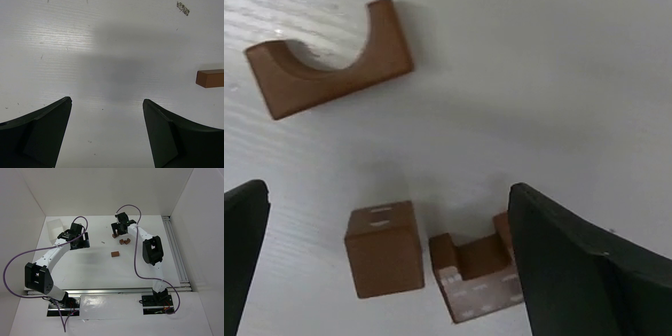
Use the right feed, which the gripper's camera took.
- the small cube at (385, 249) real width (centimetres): 3
